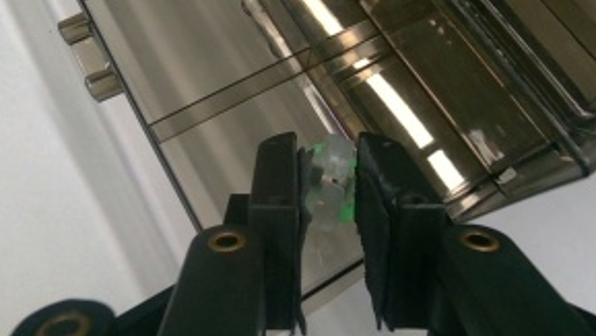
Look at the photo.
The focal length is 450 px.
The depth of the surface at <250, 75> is 21.5 cm.
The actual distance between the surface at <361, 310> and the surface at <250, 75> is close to 11.7 cm.
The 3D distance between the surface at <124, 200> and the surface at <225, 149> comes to 4.8 cm.
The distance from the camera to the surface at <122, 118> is 19.7 cm.
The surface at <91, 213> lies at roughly 18.2 cm from the camera.
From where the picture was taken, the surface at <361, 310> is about 18.9 cm away.
